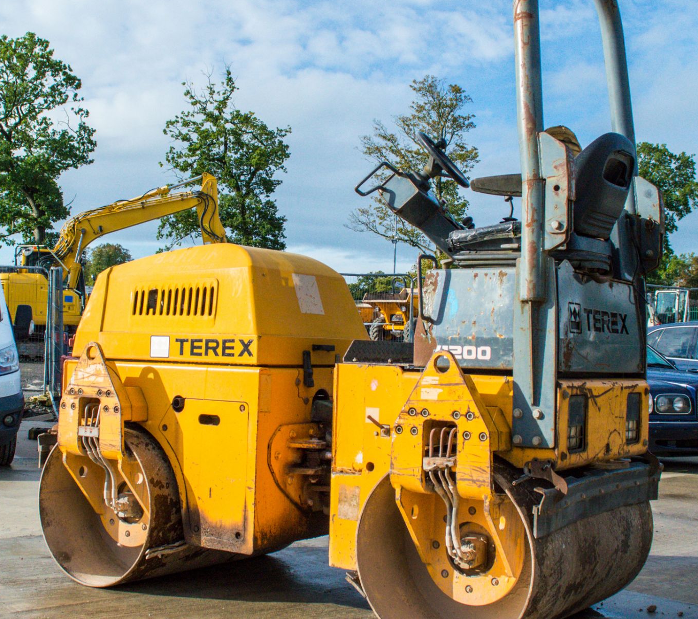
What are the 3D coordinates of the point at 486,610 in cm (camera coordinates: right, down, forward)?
(56, 123, 376)

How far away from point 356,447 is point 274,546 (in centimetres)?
78

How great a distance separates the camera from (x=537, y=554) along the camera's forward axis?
3.39m

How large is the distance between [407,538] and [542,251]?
1420 millimetres

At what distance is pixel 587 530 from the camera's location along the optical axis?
379cm

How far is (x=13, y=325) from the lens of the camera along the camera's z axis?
1094 cm

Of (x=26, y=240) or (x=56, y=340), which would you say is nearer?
(x=56, y=340)

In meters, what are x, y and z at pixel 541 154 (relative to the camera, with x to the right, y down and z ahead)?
(0.75, -0.61, 3.52)

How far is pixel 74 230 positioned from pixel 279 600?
40.9 feet

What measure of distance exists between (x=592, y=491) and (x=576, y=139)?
1.53 metres

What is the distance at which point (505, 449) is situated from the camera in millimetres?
3504

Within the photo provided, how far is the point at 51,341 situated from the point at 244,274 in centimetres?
950

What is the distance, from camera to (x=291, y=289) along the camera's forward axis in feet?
15.2

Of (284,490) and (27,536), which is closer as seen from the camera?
(284,490)

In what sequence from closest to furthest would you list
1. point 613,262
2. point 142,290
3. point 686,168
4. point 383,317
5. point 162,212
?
point 613,262 → point 142,290 → point 162,212 → point 383,317 → point 686,168

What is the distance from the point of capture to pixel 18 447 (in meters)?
10.8

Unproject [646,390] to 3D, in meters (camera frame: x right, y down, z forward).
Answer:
(1.37, 0.37, 4.18)

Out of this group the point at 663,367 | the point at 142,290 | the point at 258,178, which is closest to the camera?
the point at 142,290

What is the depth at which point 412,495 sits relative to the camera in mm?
3788

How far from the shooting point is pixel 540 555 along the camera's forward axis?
11.2 feet

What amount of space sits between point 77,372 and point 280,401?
1191 millimetres

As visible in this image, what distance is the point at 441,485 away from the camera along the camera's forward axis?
3560 millimetres

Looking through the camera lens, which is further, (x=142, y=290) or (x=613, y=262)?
(x=142, y=290)
